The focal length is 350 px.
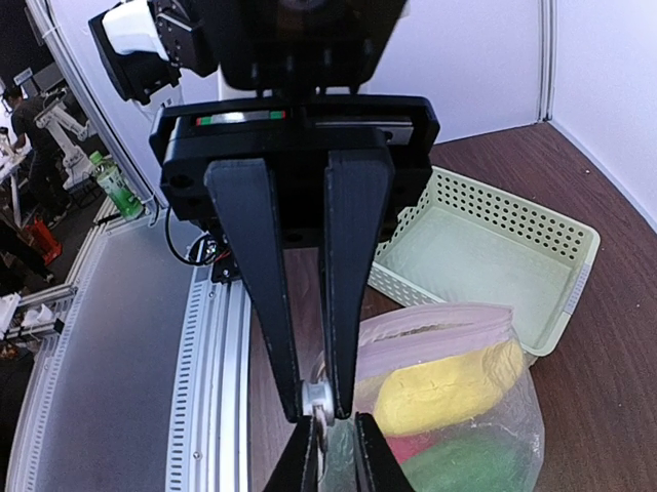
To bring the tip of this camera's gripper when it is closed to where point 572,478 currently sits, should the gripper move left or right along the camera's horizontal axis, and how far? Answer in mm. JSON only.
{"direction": "right", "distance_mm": 260}

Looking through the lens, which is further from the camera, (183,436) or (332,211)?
(183,436)

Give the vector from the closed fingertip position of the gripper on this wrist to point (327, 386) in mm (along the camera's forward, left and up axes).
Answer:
(4, 3, 13)

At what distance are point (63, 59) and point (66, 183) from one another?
0.812 meters

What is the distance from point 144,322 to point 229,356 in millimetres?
217

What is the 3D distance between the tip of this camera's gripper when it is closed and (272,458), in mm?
354

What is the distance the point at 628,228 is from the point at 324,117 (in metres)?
0.601

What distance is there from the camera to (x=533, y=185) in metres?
0.564

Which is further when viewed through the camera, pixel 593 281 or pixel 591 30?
pixel 591 30

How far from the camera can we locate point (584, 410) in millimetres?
303

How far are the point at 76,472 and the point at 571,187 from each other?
39.47 inches

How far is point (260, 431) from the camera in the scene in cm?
39.8

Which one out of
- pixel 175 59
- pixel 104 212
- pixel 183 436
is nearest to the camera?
pixel 175 59

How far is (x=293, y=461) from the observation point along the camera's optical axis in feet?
0.217

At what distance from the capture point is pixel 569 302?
1.048 feet

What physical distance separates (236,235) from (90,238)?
1.014 m

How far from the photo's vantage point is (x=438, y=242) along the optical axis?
529 millimetres

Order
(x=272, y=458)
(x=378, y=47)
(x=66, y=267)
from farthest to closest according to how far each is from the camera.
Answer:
(x=66, y=267), (x=272, y=458), (x=378, y=47)

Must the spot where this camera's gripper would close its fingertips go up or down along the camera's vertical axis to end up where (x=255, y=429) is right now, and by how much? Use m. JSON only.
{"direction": "down", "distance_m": 0.186}

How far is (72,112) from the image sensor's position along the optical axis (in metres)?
0.984

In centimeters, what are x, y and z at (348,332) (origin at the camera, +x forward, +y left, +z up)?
(9.5, -0.4, -2.4)

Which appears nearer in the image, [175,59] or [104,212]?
[175,59]

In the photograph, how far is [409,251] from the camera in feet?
1.738

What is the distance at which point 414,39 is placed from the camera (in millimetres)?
598

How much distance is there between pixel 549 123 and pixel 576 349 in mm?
568

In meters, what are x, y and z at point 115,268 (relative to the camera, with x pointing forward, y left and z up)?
(0.711, 0.514, -0.056)

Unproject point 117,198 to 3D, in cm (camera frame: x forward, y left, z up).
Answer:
(77.9, 55.9, 11.9)
